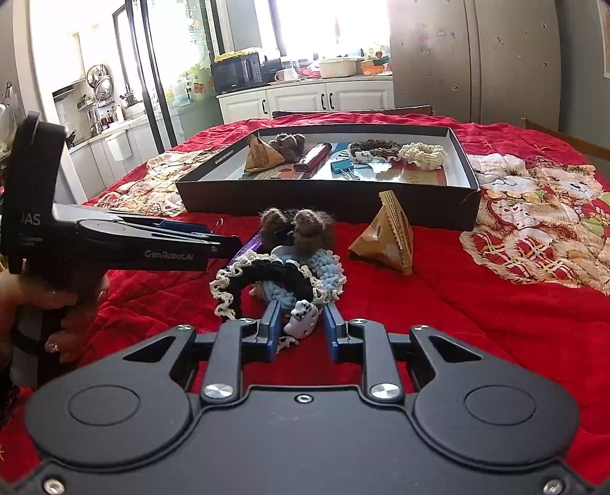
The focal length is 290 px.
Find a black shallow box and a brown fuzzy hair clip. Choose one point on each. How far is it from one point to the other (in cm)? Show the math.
Black shallow box: pixel (212, 188), depth ≈ 29.2 cm
Brown fuzzy hair clip: pixel (308, 229), depth ≈ 20.0 cm
Difference in the image plane ≈ 11.1 cm
Depth difference = 29.2 - 20.0 = 9.2 cm
Straight-line distance = sqrt(difference in the image plane^2 + depth difference^2) = sqrt(11.1^2 + 9.2^2) = 14.4 cm
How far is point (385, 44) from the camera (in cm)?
153.5
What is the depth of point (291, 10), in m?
1.794
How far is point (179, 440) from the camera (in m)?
0.039
